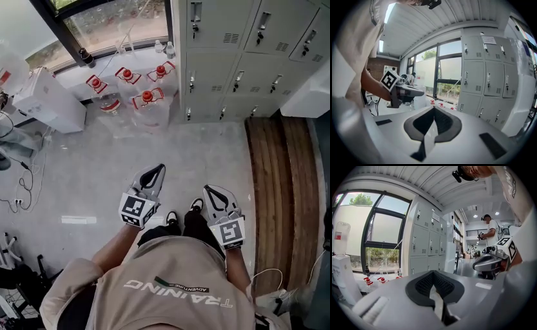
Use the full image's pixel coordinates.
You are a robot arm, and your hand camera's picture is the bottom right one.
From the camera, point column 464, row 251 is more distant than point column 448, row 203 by 3.48 metres.
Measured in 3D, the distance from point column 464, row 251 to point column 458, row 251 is 3.71 metres.
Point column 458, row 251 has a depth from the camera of 2.18 metres.
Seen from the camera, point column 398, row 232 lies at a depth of 1.05 metres.
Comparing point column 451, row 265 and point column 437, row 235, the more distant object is point column 451, row 265.
